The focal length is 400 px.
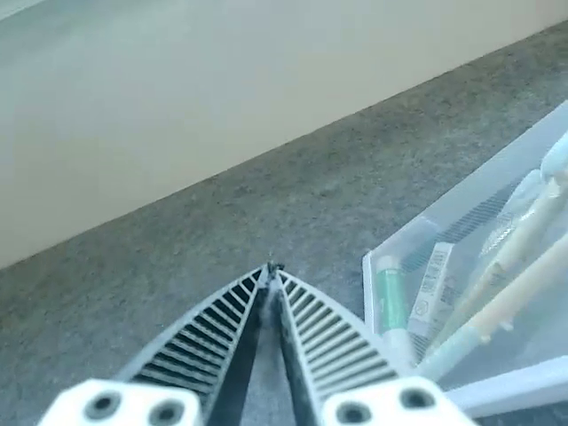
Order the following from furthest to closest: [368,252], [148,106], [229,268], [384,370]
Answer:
[148,106]
[229,268]
[368,252]
[384,370]

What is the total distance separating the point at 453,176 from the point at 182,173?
319 millimetres

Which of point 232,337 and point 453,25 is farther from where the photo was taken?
point 453,25

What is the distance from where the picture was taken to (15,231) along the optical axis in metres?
0.505

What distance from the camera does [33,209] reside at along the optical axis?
494 mm

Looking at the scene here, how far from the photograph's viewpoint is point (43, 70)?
1.338ft

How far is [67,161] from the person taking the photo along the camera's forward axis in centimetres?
46.9

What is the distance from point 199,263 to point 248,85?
8.42 inches

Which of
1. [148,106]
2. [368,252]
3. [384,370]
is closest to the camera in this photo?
[384,370]

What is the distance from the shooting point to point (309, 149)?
0.512 meters

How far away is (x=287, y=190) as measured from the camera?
0.458 metres

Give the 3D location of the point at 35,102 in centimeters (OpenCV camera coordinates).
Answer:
(-26.4, -11.8, 42.4)

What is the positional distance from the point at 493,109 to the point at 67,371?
506mm

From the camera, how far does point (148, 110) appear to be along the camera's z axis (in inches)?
17.98

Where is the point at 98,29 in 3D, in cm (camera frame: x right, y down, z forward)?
(-18.4, -18.2, 39.6)

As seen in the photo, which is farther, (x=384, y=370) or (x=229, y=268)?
(x=229, y=268)

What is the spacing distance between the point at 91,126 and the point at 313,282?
1.013 ft

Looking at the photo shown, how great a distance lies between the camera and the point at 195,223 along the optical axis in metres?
0.470

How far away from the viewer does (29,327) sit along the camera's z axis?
1.389 ft

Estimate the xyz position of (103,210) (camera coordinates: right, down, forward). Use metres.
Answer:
(-0.234, -0.005, 0.515)

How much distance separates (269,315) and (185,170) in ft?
1.355

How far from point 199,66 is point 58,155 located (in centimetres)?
19.3

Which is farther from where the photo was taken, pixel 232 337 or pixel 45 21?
pixel 45 21
